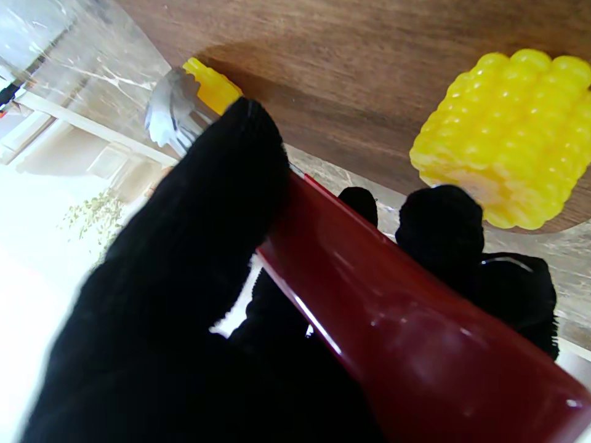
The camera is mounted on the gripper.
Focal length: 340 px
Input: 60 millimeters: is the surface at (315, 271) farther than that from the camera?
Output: yes
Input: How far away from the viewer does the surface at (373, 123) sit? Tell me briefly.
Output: That's 169 millimeters.
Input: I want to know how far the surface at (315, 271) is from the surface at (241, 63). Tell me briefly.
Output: Roughly 143 millimeters.
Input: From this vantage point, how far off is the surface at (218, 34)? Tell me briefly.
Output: Roughly 172 millimeters from the viewpoint.
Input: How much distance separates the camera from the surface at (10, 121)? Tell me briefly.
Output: 770 millimeters.
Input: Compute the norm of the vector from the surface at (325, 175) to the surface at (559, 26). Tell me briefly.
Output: I get 211 millimeters.
